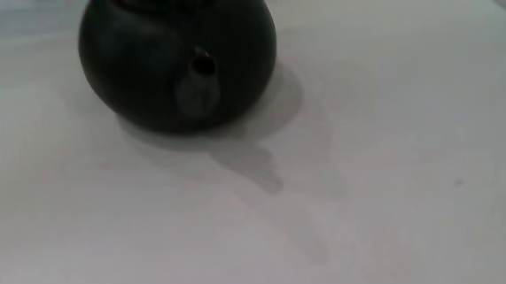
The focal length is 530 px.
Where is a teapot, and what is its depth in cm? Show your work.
Pixel: (175, 65)
Opposite edges: (81, 66), (274, 66)
Span in pixels = 274 - 81 = 193 px
True span ≈ 12.4 cm
Depth = focal length * true span / span in pixels = 530 * 12.4 / 193 = 34.1 cm
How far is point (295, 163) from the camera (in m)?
0.354
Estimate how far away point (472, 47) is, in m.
0.447
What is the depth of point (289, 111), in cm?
39.4
